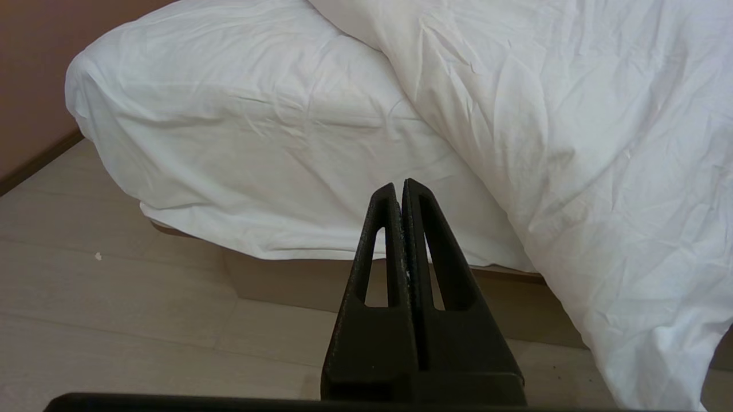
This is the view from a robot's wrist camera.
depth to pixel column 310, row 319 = 83 cm.
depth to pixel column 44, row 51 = 122 cm.
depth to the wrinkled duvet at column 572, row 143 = 35 cm.
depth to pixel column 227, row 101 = 49 cm.
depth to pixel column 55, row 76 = 126 cm.
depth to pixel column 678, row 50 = 35 cm.
